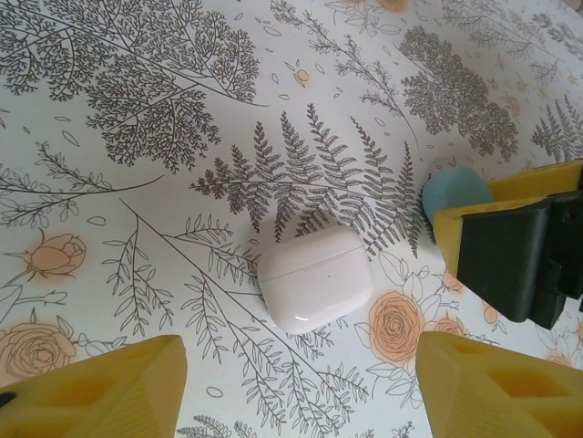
Which has the lower depth value, the white charging case at (x=317, y=277) or the spot at pixel (x=394, y=88)? Tell me briefly.
Looks like the white charging case at (x=317, y=277).
Which has the lower depth value, the spot at pixel (x=382, y=232) or the spot at pixel (x=213, y=305)? Tell me briefly.
Looks like the spot at pixel (x=213, y=305).
Which has the lower depth value, the spot at pixel (x=421, y=224) or the spot at pixel (x=182, y=72)? Tell me briefly.
Looks like the spot at pixel (x=182, y=72).
Which has the lower depth value, the spot at pixel (x=442, y=299) or the spot at pixel (x=17, y=31)? Tell me briefly.
Looks like the spot at pixel (x=17, y=31).
What is the distance between the spot at pixel (x=421, y=224) and the white charging case at (x=317, y=277), measured point to point? Tell me briefly.
Looks like 9.7 cm.
Now find how far the spot at pixel (x=442, y=299) is from the spot at pixel (x=17, y=31). Tell me briefly.
That's roughly 26.5 cm.
